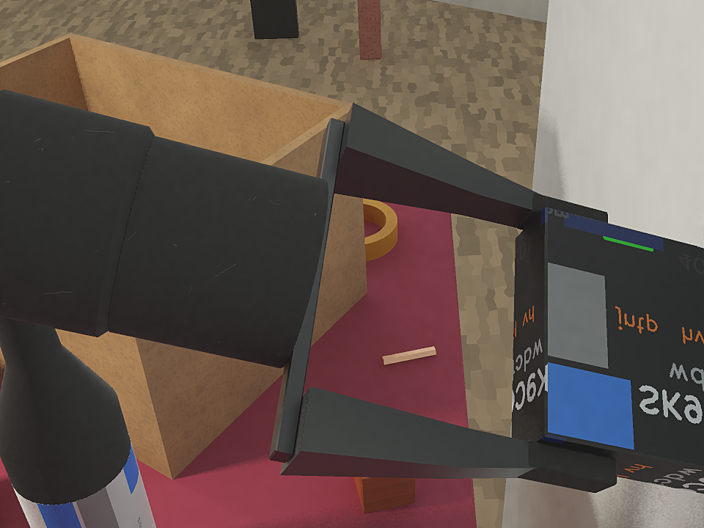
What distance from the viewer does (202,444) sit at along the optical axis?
2.415ft

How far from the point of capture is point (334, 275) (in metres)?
0.839

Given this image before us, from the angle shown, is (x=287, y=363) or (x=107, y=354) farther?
(x=107, y=354)

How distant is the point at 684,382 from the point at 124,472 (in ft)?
1.194

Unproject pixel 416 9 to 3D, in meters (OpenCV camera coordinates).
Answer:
(0.290, -1.151, 3.813)

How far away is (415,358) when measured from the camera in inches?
32.16

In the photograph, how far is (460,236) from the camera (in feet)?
7.646

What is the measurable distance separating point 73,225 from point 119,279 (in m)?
0.021

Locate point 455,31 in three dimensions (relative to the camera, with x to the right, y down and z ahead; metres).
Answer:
(0.436, -0.986, 3.573)

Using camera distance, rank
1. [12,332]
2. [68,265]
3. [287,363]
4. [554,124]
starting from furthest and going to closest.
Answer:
1. [554,124]
2. [12,332]
3. [287,363]
4. [68,265]

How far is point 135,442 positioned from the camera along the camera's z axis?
0.719 metres

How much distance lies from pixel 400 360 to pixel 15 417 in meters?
0.406

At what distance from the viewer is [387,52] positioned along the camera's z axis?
342.0 cm

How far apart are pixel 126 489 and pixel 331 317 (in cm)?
35.6

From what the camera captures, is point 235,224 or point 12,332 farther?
point 12,332

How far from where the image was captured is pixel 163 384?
66.5cm

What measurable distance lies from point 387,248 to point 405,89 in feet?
7.409

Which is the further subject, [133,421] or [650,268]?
[133,421]

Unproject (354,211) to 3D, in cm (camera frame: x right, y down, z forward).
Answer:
(0.3, -5.2, 83.5)

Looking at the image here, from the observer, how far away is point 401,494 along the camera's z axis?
673mm

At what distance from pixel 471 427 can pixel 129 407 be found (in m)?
1.177

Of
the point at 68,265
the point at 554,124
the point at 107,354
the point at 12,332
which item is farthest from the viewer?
the point at 554,124

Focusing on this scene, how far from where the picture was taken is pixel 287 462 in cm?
26.8
